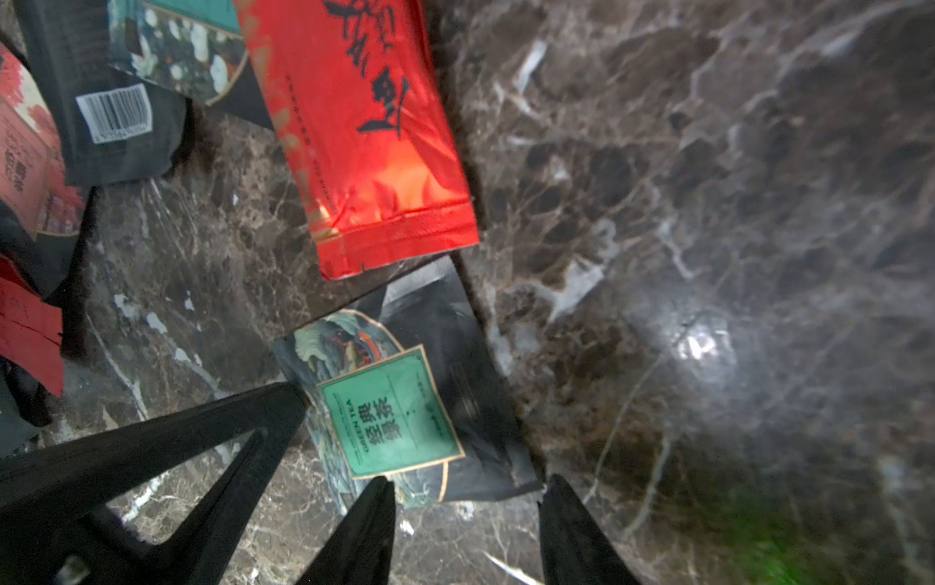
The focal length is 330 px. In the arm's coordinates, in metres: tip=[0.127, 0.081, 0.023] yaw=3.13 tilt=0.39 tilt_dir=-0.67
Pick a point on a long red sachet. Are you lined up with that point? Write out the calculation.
Long red sachet: pixel (364, 126)
Going straight down, the gripper lands at: (480, 448)
Offset right in the picture ≈ -0.029 m
Offset up in the picture ≈ 0.093 m
Picture right, in the arm's axes = (cos(yaw), sin(yaw)) = (cos(3.13), sin(3.13)) = (-1.000, 0.012)
Picture up, in the arm's axes = (-sin(yaw), cos(yaw)) = (-0.012, -1.000)
Move = offset right × picture right + offset up × picture up = -0.029 × (-1.000, 0.012) + 0.093 × (-0.012, -1.000) = (0.028, -0.093) m
Goal = tip + move = (0.127, 0.081) + (0.028, -0.093) = (0.155, -0.012) m
Length of the move = √(0.028² + (-0.093)²) = 0.097 m
Lined up (within 0.02 m)? 0.097 ≥ 0.02, so no
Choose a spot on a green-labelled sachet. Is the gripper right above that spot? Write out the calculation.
Green-labelled sachet: pixel (392, 414)
Going straight down, the gripper lands at: (480, 448)
Offset right in the picture ≈ -0.033 m
Offset up in the picture ≈ 0.006 m
Picture right, in the arm's axes = (cos(yaw), sin(yaw)) = (cos(3.13), sin(3.13)) = (-1.000, 0.012)
Picture up, in the arm's axes = (-sin(yaw), cos(yaw)) = (-0.012, -1.000)
Move = offset right × picture right + offset up × picture up = -0.033 × (-1.000, 0.012) + 0.006 × (-0.012, -1.000) = (0.033, -0.006) m
Goal = tip + move = (0.127, 0.081) + (0.033, -0.006) = (0.160, 0.075) m
Length of the move = √(0.033² + (-0.006)²) = 0.034 m
Lined up (within 0.02 m)? 0.034 ≥ 0.02, so no
